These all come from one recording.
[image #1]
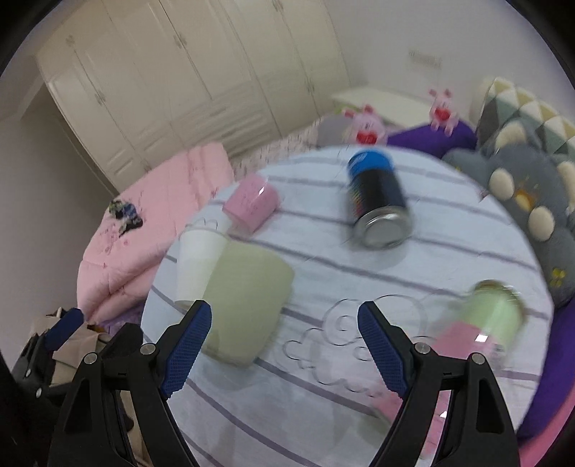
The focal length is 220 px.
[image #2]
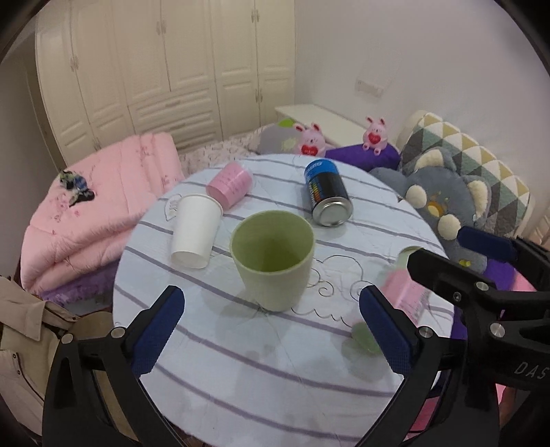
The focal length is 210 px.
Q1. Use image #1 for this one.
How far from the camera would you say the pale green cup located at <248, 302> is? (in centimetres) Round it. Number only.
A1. 18

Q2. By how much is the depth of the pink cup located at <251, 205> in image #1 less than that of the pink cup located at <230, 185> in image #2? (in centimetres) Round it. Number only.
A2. 6

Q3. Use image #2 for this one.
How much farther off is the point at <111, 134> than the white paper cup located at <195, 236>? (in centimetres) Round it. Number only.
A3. 106

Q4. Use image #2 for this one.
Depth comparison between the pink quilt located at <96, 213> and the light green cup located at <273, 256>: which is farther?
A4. pink quilt

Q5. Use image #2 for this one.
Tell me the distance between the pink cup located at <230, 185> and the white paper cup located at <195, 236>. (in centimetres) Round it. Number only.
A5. 12

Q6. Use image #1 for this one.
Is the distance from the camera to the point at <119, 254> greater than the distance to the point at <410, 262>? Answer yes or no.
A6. Yes

